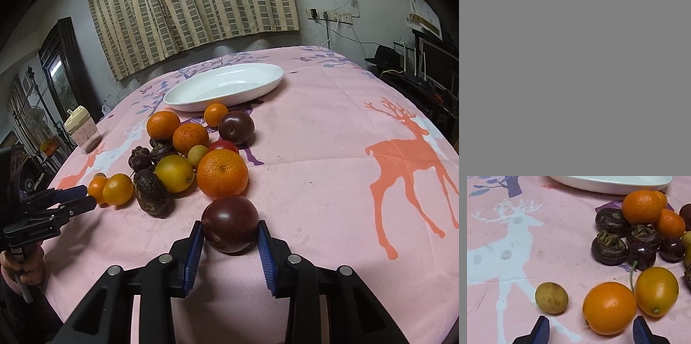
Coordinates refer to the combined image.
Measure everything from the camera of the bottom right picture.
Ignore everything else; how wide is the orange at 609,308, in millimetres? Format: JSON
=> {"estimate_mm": 36}
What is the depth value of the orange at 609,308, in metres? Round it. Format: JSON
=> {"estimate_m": 0.12}
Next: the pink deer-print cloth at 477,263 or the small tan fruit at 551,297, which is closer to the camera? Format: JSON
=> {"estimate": "small tan fruit"}
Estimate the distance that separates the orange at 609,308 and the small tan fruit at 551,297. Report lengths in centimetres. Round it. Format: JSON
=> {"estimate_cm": 4}
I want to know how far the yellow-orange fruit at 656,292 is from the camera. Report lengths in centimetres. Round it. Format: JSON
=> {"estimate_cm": 13}
